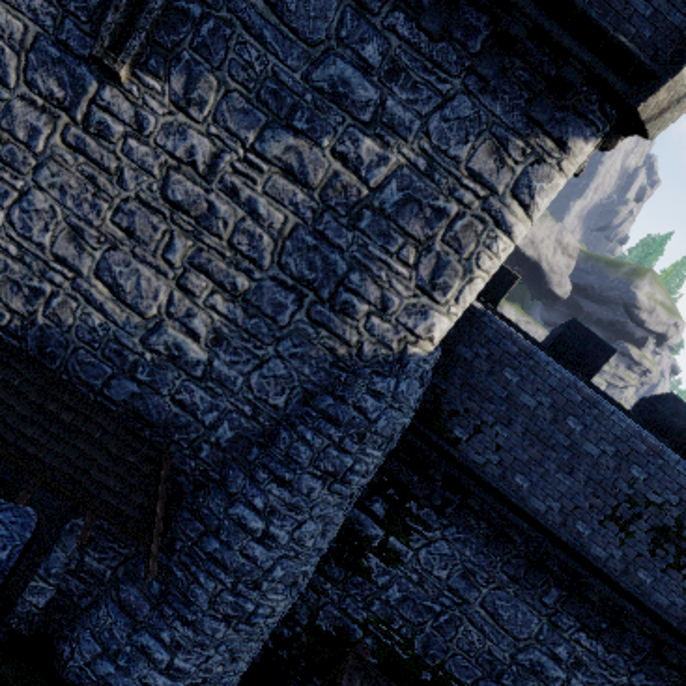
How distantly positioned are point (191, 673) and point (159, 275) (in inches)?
293

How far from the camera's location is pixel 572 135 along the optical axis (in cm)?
926

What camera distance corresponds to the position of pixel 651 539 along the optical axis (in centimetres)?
1124

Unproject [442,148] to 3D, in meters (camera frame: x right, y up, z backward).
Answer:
(1.48, 2.86, -9.40)

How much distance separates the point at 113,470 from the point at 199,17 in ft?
23.8

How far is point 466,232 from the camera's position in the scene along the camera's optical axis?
964 cm

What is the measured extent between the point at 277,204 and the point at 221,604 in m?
7.08

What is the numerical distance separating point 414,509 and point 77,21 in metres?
10.5

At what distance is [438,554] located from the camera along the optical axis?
1261 centimetres

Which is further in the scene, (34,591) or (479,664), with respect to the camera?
(479,664)

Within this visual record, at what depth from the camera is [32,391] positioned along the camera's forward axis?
10.2 m

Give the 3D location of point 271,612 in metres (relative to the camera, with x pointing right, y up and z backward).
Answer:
(-1.37, -5.17, -10.91)

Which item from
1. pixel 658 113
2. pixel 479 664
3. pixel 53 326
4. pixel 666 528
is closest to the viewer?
pixel 658 113

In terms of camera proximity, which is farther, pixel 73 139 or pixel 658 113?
pixel 73 139

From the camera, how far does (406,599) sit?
42.3 ft

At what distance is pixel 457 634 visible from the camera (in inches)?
502

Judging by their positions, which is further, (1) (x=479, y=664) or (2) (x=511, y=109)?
(1) (x=479, y=664)

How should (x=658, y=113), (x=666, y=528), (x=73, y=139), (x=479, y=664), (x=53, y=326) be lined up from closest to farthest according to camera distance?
(x=658, y=113), (x=73, y=139), (x=53, y=326), (x=666, y=528), (x=479, y=664)

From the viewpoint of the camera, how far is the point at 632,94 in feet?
28.6

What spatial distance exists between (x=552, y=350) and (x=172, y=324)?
31.8 feet

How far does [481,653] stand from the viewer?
12688 millimetres

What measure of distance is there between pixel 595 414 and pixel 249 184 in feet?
24.4

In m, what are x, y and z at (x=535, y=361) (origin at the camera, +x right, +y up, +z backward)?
(3.60, -0.41, -11.30)
